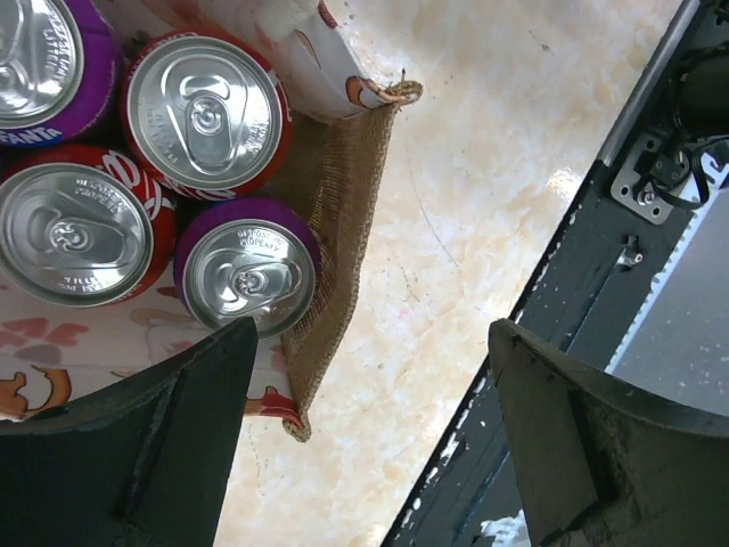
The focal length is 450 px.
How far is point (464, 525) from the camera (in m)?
0.42
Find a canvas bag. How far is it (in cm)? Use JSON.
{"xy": [62, 353], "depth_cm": 17.5}
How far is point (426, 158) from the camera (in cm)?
31.1
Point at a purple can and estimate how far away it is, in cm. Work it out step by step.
Pixel: (246, 256)
Opposite edges: (176, 253), (315, 277)
Size in the image = √((315 - 176)² + (277 - 253)²) = 141 px
Real size ≈ 5.9 cm
Depth = focal length · real size / size in the image = 450 · 5.9 / 141 = 18.8 cm
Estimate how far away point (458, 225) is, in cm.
33.3
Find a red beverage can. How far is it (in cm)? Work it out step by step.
Pixel: (87, 236)
Opposite edges: (87, 146), (87, 307)
Size in the image = 307 - 146 = 161 px
Real size ≈ 6.2 cm
Depth = focal length · real size / size in the image = 450 · 6.2 / 161 = 17.3 cm
